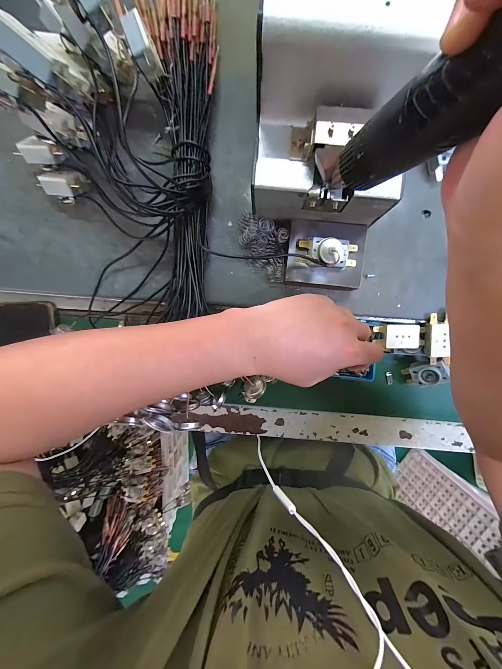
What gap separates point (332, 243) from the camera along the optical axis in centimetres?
25.8

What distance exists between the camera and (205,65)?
0.896ft

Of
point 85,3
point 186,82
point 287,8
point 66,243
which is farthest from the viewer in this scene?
point 66,243

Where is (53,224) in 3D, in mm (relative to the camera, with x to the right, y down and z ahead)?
(-233, -131, 312)

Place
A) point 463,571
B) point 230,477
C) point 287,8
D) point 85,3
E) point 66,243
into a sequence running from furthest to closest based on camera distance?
1. point 230,477
2. point 66,243
3. point 463,571
4. point 85,3
5. point 287,8

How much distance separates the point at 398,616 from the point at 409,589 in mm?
21

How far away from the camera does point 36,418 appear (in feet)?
0.54

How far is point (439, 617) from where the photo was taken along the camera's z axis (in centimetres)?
16.8

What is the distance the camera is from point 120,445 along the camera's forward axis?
2.039 feet

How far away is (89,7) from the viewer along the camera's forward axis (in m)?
0.18

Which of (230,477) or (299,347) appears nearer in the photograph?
(299,347)

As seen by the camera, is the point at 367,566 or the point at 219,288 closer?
the point at 367,566

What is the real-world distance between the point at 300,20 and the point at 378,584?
0.38 meters

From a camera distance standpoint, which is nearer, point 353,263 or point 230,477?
point 353,263

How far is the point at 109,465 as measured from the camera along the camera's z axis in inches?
23.92

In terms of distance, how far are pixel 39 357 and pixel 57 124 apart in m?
0.24

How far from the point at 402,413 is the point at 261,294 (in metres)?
0.25

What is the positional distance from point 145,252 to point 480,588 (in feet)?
1.39

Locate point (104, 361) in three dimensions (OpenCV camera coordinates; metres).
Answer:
(-0.095, 0.018, 0.170)

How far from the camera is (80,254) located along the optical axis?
0.31m

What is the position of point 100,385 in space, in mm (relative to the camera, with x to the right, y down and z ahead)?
(-99, 34, 173)

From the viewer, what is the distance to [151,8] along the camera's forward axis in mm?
261
